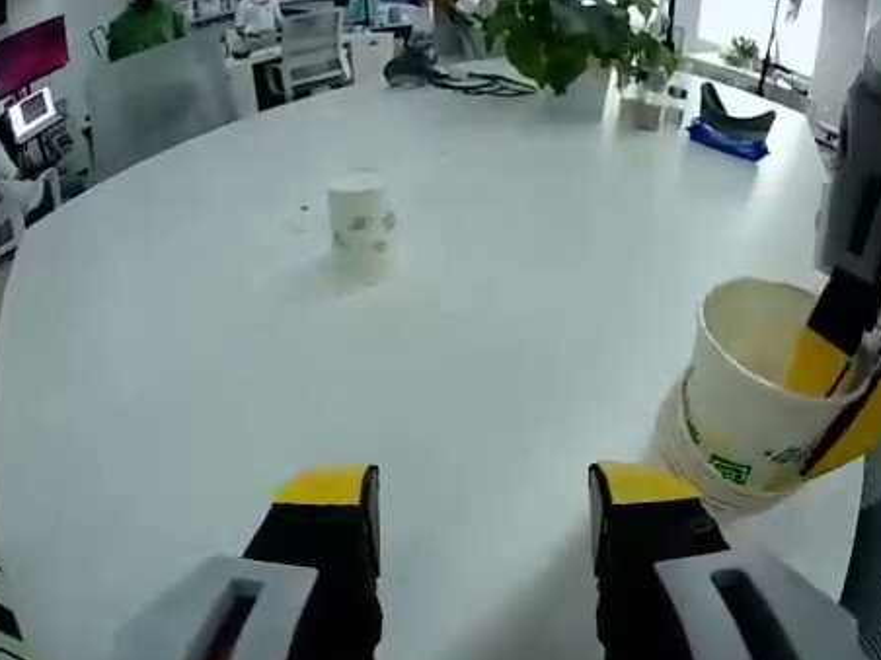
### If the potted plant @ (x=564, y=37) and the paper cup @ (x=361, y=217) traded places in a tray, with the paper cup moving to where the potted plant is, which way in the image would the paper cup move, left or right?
Right

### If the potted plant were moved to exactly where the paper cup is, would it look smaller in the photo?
No

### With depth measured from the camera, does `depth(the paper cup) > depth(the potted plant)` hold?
No

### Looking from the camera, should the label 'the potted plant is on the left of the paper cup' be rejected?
Yes

